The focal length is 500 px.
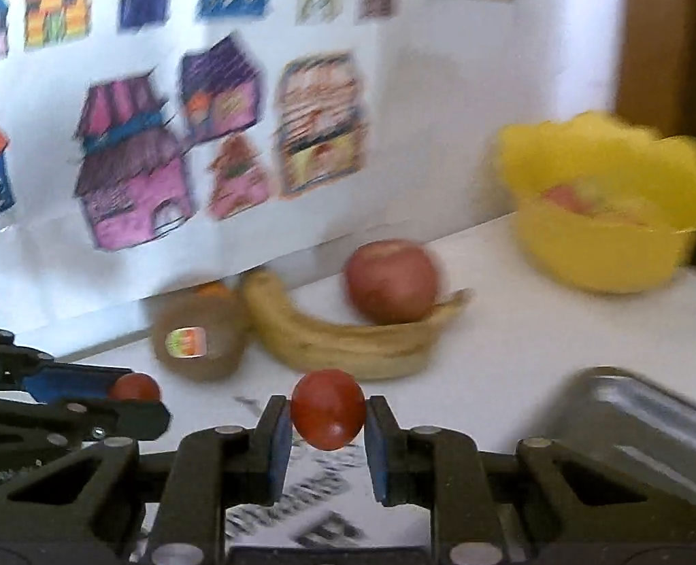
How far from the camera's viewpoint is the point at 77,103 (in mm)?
262

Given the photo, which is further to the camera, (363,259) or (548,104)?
(548,104)

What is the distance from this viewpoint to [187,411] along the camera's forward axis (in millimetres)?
301

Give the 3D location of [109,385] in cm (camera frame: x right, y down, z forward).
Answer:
(-10.9, 4.7, 21.4)

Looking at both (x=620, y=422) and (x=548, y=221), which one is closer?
(x=620, y=422)

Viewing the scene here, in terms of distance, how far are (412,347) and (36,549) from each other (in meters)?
0.288

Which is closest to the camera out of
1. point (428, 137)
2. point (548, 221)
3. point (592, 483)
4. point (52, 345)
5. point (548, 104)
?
point (592, 483)

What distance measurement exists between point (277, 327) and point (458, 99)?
270mm

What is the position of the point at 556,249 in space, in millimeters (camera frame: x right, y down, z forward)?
(173, -27, 398)

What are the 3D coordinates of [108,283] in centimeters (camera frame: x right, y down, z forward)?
(-16.1, 0.1, 31.8)

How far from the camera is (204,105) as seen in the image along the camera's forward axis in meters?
0.304

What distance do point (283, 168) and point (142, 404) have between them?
0.213m

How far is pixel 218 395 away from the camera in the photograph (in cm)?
31.4

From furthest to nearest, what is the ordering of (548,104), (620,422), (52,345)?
(548,104) > (52,345) > (620,422)

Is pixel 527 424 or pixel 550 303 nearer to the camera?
pixel 527 424

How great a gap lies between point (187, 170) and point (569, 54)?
17.16 inches

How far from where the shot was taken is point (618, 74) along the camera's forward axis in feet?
1.476

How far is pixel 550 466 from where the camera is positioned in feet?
0.272

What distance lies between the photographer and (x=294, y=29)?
1.054 feet

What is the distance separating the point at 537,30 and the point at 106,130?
42.6 centimetres

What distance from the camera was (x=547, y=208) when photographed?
14.55 inches

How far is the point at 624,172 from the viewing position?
1.512ft

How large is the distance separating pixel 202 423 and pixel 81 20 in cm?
25.4
